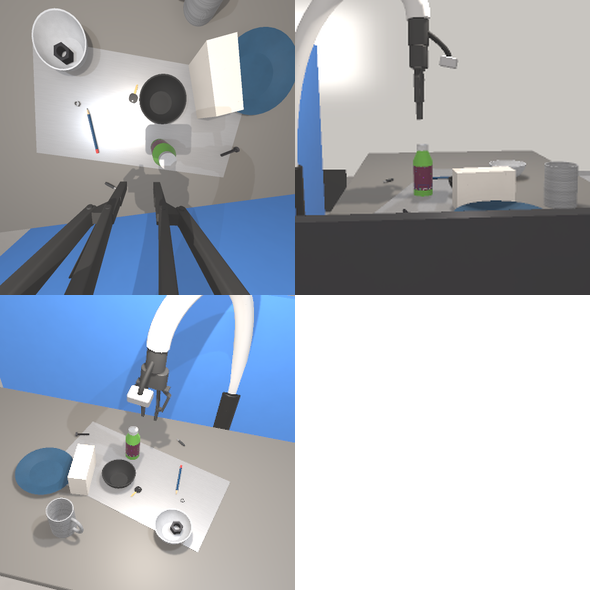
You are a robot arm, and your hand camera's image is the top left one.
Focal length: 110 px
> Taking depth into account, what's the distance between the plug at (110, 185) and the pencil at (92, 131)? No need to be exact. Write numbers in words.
sixteen centimetres
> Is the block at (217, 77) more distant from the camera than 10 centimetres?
yes
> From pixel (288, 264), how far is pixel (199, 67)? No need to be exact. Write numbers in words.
sixty-one centimetres
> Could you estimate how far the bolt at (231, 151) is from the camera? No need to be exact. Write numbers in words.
thirty-two centimetres
